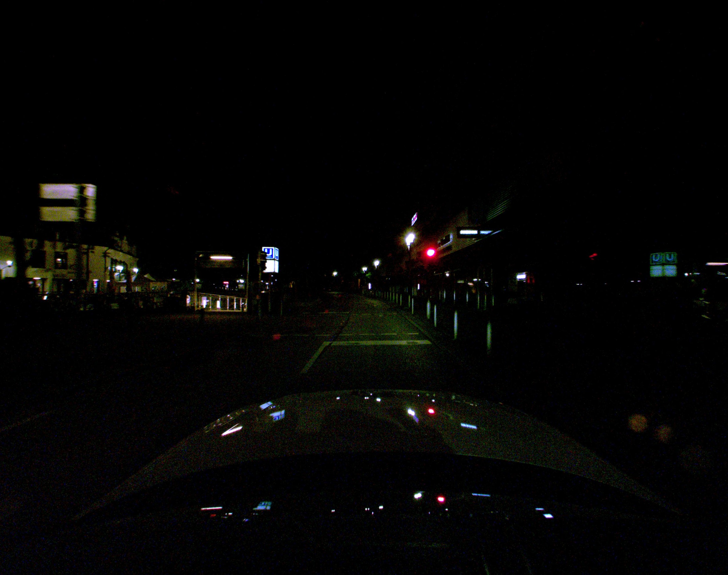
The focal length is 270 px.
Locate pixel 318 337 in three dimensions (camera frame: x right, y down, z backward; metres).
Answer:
(-1.34, 1.50, -8.28)

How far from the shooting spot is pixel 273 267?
52.7ft

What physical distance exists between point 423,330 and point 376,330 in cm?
157

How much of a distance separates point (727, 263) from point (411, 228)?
24519 millimetres

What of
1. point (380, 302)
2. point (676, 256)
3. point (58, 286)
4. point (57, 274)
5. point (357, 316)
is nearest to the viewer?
point (676, 256)

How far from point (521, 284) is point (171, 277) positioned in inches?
3064

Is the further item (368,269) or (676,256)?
(368,269)

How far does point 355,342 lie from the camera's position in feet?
24.3

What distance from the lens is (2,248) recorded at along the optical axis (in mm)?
29883

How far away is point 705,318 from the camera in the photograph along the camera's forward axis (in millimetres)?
5178

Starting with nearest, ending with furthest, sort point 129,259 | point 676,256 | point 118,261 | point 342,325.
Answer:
point 676,256
point 342,325
point 118,261
point 129,259

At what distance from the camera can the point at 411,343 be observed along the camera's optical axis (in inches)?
279

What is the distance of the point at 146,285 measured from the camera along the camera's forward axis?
3977cm

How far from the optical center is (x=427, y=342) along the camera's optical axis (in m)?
7.28

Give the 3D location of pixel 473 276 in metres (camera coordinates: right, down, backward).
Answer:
(6.59, -0.64, -16.23)

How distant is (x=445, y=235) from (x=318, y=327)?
10.0 meters

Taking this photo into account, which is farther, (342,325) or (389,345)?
(342,325)

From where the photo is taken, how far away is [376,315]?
14.3 metres

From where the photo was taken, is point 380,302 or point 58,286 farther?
point 58,286

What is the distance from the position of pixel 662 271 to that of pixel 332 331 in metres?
8.64

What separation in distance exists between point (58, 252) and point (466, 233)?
46.2 m

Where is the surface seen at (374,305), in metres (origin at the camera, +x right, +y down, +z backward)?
(0.93, 1.37, -21.45)

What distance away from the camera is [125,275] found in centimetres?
4482
